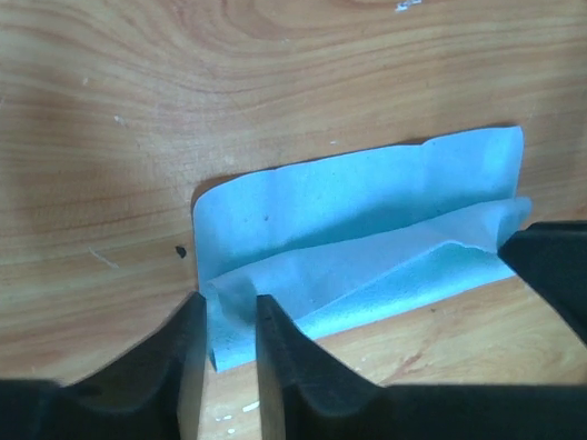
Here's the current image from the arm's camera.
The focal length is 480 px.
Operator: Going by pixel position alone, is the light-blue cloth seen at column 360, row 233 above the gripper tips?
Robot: yes
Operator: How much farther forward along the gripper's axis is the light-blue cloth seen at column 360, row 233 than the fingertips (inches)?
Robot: 1.3
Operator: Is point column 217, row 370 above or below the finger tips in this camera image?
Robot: below
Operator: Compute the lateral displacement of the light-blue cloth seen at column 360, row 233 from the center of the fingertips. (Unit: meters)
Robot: 0.046 right
